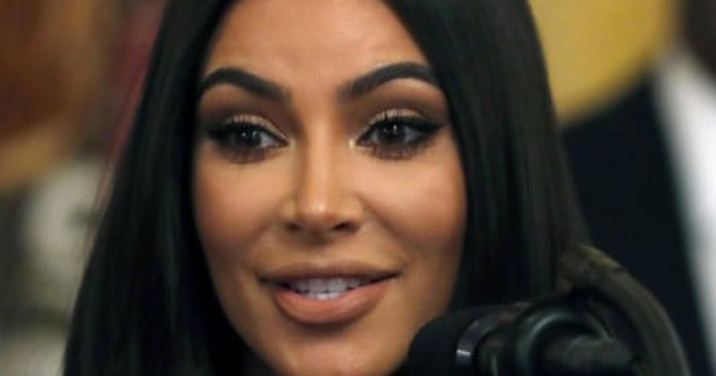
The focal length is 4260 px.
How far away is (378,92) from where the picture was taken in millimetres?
4080

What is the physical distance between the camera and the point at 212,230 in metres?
4.22

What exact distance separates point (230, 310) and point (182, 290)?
0.15 metres

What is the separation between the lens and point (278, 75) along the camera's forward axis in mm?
4123

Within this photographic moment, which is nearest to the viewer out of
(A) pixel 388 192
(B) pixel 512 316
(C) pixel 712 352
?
(B) pixel 512 316

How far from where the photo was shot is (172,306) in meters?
4.38

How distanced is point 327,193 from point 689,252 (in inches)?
138

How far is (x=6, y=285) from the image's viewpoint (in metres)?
7.90

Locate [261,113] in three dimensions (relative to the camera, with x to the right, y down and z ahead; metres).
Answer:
(-0.09, -0.07, 4.15)

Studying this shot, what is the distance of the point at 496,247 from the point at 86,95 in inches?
147

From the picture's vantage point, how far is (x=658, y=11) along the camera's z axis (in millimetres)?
7636

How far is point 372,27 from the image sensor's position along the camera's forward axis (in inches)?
162

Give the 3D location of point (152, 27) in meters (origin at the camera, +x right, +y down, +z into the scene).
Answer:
(-0.38, -0.30, 7.86)

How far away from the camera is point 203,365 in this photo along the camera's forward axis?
4444 mm

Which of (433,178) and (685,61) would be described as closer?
(433,178)

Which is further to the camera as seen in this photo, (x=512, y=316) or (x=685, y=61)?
(x=685, y=61)

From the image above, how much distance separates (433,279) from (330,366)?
0.14m

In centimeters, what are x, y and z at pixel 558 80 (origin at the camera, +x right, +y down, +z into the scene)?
(36, -19, 769)

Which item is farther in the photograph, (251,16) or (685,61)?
(685,61)

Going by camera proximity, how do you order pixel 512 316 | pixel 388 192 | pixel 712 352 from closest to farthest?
1. pixel 512 316
2. pixel 388 192
3. pixel 712 352

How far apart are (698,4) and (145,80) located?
3.30 meters

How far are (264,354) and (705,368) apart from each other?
10.6 feet

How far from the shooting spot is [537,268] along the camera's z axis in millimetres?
4311
